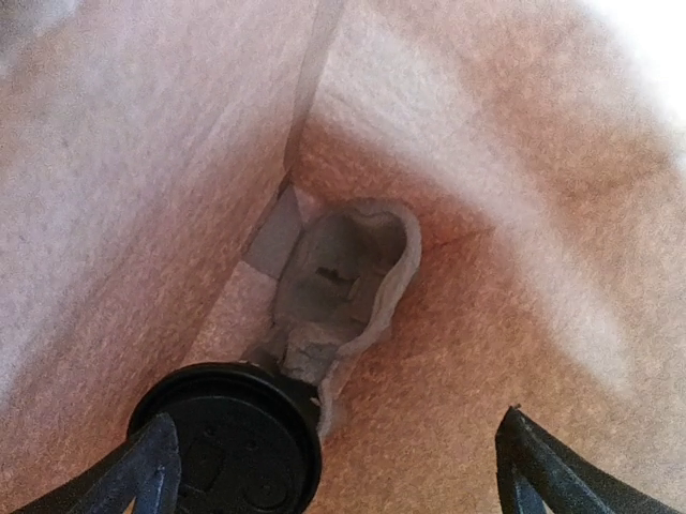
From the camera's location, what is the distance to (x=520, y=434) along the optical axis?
0.263 feet

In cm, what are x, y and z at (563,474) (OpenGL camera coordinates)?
(5.0, -4.8, -5.9)

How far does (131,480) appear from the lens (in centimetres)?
6.6

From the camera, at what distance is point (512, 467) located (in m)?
0.082

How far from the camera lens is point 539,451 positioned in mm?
70

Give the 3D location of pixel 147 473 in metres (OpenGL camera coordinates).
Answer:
(-0.047, -0.055, -0.073)

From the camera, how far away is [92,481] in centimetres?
5.6

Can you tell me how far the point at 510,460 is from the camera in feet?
0.272

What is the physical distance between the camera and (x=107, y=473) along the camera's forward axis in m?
0.060

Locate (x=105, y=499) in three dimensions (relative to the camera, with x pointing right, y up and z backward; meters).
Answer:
(-0.048, -0.051, -0.055)

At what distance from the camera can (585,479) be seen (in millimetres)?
54

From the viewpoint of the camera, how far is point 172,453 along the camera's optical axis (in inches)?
3.48
